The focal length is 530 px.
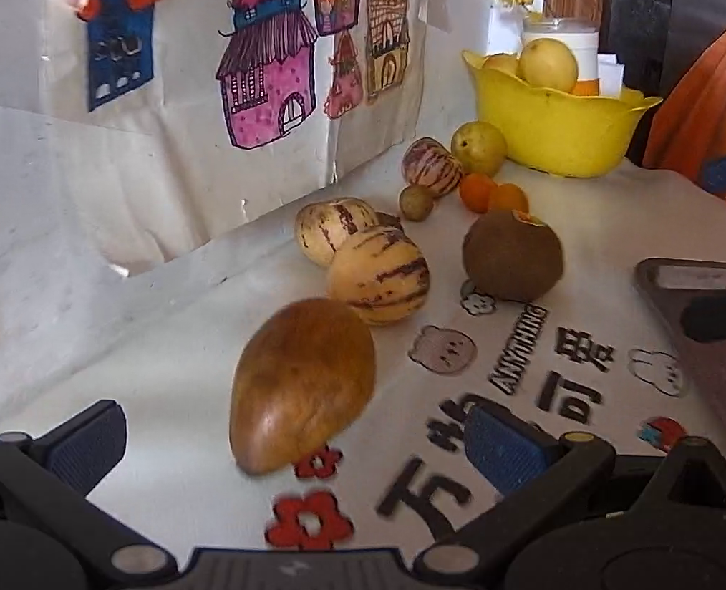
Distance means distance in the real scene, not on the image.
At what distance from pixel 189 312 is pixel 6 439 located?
0.622 ft

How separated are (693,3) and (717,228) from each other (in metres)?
0.45

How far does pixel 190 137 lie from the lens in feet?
0.78

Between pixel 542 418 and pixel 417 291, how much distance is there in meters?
0.09

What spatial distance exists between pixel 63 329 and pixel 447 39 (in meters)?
0.46

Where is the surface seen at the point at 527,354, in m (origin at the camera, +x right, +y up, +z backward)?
(0.089, -0.032, -0.276)

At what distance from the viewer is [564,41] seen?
444 millimetres

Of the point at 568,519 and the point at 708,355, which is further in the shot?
the point at 708,355

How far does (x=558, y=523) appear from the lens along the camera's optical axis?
7.5 cm

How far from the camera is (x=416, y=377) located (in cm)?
25.2

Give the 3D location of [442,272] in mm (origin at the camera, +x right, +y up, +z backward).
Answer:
(51, 14, -339)

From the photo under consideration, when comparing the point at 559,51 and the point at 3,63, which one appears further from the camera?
the point at 559,51

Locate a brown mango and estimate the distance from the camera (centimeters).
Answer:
[300, 382], 18.2 centimeters

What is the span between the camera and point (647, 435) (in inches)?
9.02

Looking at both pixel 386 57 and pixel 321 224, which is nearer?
pixel 321 224

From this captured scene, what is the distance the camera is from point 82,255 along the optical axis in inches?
8.25

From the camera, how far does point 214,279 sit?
0.29 metres

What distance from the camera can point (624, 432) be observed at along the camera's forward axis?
0.23 meters
